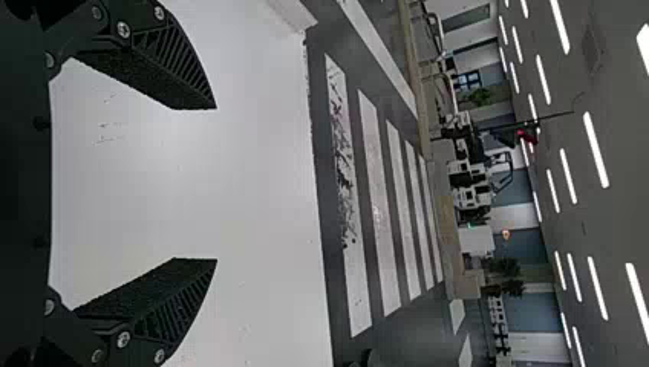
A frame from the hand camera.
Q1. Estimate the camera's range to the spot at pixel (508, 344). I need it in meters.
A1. Around 12.92 meters

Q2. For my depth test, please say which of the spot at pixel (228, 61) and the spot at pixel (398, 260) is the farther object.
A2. The spot at pixel (398, 260)

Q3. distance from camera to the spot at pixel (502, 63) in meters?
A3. Around 14.49 meters

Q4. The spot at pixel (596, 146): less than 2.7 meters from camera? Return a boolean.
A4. False

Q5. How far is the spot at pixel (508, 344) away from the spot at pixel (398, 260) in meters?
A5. Around 12.48 meters

